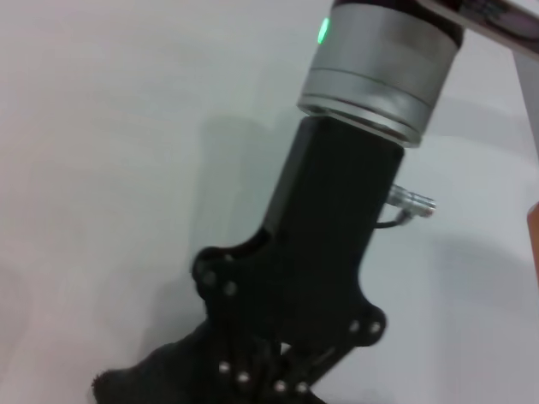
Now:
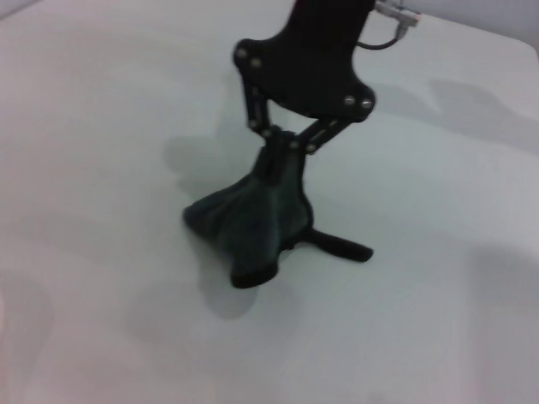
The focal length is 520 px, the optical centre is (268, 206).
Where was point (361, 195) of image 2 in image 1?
hidden
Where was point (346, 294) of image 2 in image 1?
hidden
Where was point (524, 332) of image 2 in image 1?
[491, 325]
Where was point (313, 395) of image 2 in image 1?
hidden
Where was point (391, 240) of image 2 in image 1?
hidden
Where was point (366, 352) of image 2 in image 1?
hidden
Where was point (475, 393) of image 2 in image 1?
[440, 387]
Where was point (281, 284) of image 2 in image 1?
hidden
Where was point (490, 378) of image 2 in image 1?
[456, 372]
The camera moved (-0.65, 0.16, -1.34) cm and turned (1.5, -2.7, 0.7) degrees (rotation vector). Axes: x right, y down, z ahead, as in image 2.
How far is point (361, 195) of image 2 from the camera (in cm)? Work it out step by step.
Match in image 1: hidden, so can't triangulate
Estimated depth ≈ 43.4 cm
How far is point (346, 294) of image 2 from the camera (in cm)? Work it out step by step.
Match in image 1: hidden, so can't triangulate
Estimated depth ≈ 34.9 cm
